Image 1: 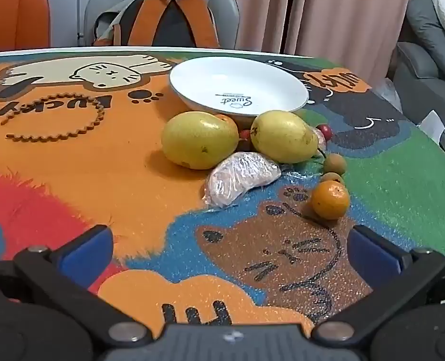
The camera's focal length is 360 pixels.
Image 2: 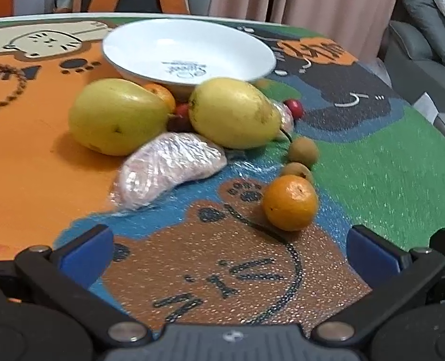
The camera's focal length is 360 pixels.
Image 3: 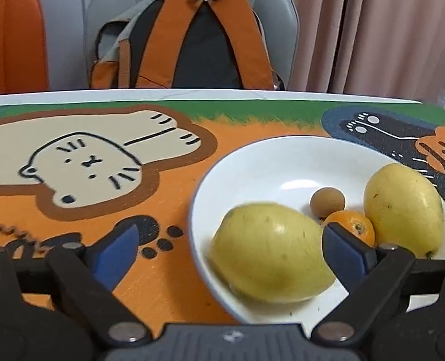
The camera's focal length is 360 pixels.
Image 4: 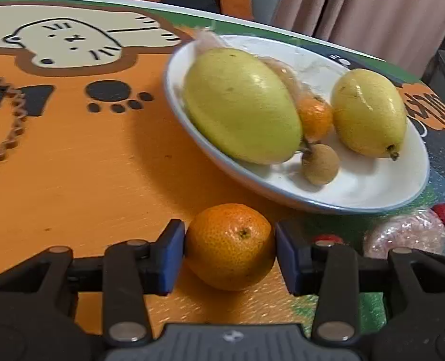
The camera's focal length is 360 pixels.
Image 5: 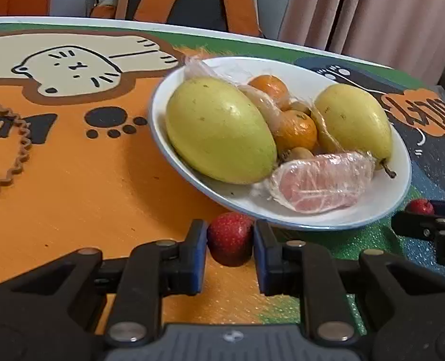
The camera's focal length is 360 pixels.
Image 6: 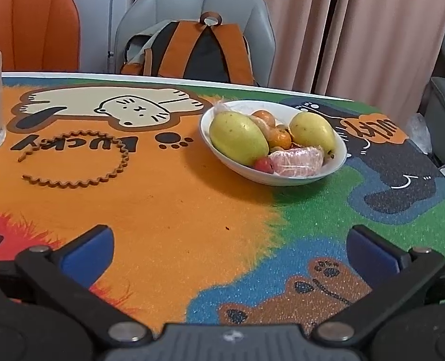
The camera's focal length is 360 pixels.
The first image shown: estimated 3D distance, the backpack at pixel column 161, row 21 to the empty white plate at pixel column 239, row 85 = 0.49 meters
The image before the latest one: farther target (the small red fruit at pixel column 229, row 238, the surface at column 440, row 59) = The surface at column 440, row 59
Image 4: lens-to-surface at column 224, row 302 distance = 0.17 meters
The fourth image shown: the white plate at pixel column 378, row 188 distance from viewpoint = 0.24 meters
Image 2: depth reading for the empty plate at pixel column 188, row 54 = 0.45 meters
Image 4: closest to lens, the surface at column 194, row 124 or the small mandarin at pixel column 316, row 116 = The surface at column 194, row 124
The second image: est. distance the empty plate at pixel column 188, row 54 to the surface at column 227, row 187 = 0.24 meters
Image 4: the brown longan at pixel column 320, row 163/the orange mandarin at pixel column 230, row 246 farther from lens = The brown longan
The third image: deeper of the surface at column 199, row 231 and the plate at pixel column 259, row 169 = The plate at pixel column 259, row 169
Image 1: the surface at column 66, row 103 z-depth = 0.48 meters
